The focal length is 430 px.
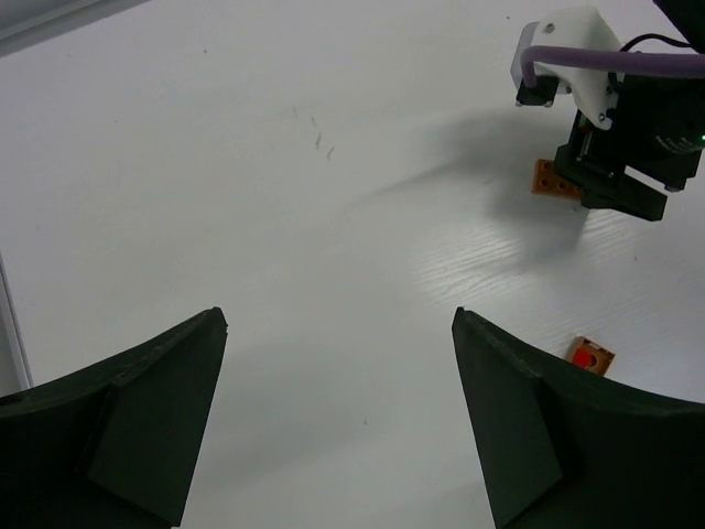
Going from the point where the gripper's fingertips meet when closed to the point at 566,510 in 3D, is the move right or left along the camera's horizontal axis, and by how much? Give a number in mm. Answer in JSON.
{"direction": "right", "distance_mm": 43}

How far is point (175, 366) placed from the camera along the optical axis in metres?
0.110

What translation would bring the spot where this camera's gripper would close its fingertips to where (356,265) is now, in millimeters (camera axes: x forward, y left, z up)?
(266, -6, 18)

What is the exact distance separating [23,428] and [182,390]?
0.178 feet

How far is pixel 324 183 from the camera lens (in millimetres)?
425

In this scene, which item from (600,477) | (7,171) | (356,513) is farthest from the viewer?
(7,171)

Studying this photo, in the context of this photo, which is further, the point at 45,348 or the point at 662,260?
the point at 45,348

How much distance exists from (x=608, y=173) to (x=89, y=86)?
503 millimetres

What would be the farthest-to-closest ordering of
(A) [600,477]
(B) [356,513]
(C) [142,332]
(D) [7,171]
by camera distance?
(D) [7,171]
(C) [142,332]
(B) [356,513]
(A) [600,477]

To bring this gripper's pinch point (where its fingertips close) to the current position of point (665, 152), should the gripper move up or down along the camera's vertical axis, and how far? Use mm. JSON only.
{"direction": "up", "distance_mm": 93}

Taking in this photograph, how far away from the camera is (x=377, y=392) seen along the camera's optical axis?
402 millimetres

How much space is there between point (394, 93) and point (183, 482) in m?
0.399

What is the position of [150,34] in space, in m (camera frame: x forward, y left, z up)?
(0.455, 0.220, 0.245)

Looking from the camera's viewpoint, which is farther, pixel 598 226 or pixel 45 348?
pixel 45 348

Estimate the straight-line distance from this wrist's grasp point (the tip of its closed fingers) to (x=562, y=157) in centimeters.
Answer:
24.4

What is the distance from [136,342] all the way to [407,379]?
0.267 m

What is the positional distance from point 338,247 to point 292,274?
2.05 inches

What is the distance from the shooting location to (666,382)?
0.385 metres

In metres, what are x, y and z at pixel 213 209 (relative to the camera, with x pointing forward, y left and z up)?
(0.431, 0.143, 0.055)

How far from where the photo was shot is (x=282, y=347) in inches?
16.22

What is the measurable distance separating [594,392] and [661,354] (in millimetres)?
396

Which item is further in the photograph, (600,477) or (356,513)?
(356,513)

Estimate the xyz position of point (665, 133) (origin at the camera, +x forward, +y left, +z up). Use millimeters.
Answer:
(273, -198, 84)

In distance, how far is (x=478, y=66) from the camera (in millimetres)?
426

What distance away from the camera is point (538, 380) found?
83 mm

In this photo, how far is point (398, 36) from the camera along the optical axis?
0.435 metres

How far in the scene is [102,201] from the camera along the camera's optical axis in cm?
44.0
